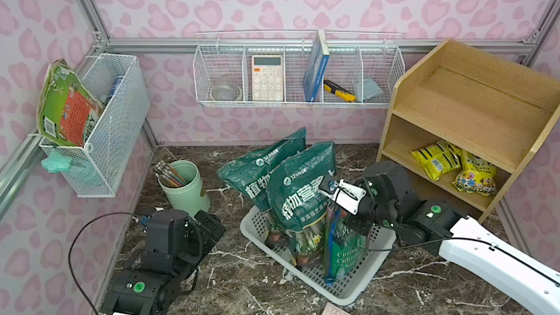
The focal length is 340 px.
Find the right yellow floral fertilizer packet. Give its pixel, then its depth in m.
(477, 175), 0.851 m
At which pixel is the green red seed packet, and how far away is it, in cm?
(67, 111), 74.7 cm
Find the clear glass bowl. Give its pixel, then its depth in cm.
(219, 92), 98.4 cm
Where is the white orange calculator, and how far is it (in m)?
(267, 70), 0.955 m
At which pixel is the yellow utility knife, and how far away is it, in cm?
(340, 91), 98.9 cm
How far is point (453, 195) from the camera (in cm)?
88.7
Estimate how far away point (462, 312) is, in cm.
86.0
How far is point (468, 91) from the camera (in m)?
0.906
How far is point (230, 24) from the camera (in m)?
0.949
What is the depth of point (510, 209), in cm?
110.8
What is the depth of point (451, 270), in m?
0.926
